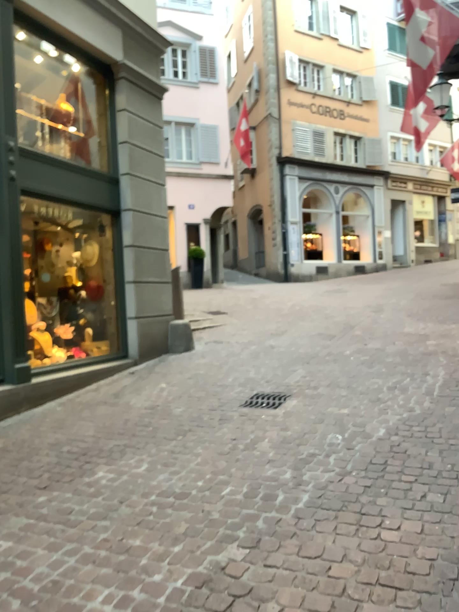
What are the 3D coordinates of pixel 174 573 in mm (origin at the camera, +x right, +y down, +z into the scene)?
(-228, 1160, 2178)

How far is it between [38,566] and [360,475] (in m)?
1.75

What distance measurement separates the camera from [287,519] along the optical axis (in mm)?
2537

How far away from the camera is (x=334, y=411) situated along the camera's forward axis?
4176 mm

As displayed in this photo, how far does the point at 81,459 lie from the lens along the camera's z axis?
11.8ft

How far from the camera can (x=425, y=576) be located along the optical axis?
201cm

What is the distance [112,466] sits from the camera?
3434mm

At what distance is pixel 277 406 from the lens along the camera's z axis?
445 cm

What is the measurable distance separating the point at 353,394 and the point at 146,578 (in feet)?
9.28

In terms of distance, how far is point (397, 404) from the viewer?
420 cm

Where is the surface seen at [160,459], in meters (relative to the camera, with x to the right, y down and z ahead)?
(-0.46, 1.08, 3.49)

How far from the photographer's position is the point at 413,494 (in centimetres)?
266

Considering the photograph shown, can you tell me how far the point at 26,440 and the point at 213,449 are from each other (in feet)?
5.17

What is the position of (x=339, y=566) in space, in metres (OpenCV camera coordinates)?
(0.45, 1.09, 2.11)

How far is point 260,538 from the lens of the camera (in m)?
2.38
